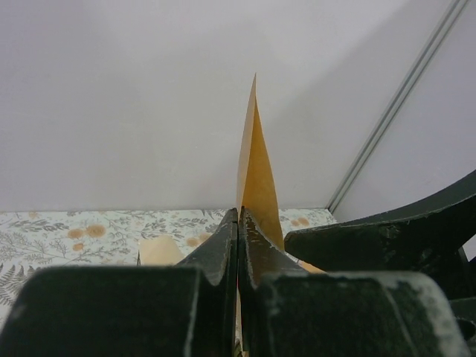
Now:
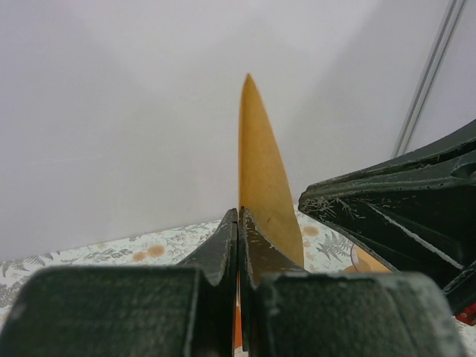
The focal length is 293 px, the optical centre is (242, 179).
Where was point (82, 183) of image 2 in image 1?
[26, 142]
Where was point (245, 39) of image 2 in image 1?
[235, 38]
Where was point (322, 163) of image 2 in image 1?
[279, 175]
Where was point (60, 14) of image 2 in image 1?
out of view
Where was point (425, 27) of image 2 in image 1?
[393, 74]
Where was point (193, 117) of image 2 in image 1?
[166, 102]
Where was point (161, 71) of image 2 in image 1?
[144, 45]
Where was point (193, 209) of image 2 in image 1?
[144, 194]
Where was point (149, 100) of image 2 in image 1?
[125, 72]
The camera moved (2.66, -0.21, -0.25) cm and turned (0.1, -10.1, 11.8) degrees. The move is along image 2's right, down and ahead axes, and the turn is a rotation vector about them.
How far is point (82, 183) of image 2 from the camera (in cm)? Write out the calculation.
Same point in image 1: (26, 142)
Lens distortion: small
Corrected for the turn = (26, 142) rotated by (-0.1, 10.1, -11.8) degrees = (94, 182)
Parallax in x = 94 − 82 = 12 px
Pixels from centre = 94 − 242 = -148 px
Depth = (focal length × move right − pixels from centre × move ahead) ÷ parallax = (293 × 2.66 − (-148) × (-0.25)) ÷ 12 = (779.38 − 37) ÷ 12 = 742.38 ÷ 12 = 61.9 cm
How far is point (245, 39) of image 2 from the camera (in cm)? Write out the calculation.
Same point in image 1: (235, 38)
Lens distortion: small
Corrected for the turn = (235, 38) rotated by (-0.1, 10.1, -11.8) degrees = (258, 37)
Parallax in x = 258 − 245 = 13 px
Pixels from centre = 258 − 242 = 16 px
Depth = (focal length × move right − pixels from centre × move ahead) ÷ parallax = (293 × 2.66 − 16 × (-0.25)) ÷ 13 = (779.38 − (-4)) ÷ 13 = 783.38 ÷ 13 = 60.3 cm
